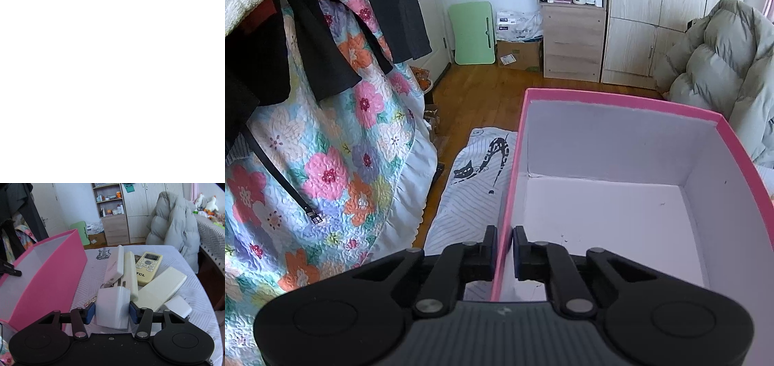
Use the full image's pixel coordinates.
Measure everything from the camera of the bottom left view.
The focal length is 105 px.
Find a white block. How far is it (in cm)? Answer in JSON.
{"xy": [112, 308], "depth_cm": 11.8}
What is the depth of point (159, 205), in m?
0.631
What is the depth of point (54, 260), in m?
0.157
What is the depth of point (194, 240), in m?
0.511
